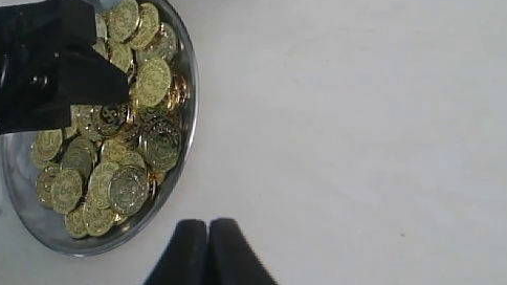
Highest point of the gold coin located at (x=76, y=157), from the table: 2.4 centimetres
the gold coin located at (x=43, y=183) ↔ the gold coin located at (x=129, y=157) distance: 9.1 centimetres
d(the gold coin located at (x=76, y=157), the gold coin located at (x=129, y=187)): 6.3 centimetres
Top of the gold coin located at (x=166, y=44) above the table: 1.5 centimetres
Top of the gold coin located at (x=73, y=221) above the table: 2.3 centimetres
